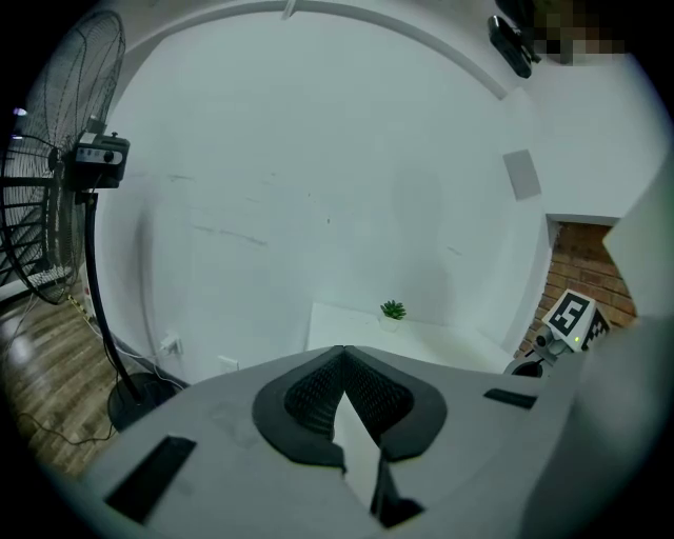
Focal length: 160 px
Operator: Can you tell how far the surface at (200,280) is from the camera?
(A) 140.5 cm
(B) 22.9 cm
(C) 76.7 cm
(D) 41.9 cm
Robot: (D)
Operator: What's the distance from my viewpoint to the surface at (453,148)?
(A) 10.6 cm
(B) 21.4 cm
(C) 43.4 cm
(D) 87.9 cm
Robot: (C)
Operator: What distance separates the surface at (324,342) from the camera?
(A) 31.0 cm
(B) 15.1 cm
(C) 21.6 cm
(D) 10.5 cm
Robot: (A)
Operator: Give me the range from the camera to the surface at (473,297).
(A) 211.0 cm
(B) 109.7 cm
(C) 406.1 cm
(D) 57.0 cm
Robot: (D)
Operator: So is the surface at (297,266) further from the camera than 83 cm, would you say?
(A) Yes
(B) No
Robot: (B)
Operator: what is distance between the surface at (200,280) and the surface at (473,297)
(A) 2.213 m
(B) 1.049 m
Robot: (B)
